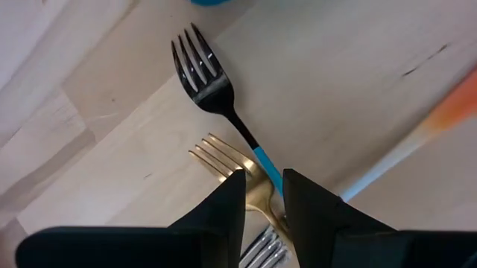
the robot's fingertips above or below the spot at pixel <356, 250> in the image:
above
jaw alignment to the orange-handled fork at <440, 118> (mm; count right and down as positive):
+83, -25
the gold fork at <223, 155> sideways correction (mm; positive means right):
-20
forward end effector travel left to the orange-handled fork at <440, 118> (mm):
11
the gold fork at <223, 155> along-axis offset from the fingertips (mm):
30
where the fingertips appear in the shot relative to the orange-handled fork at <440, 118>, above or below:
below
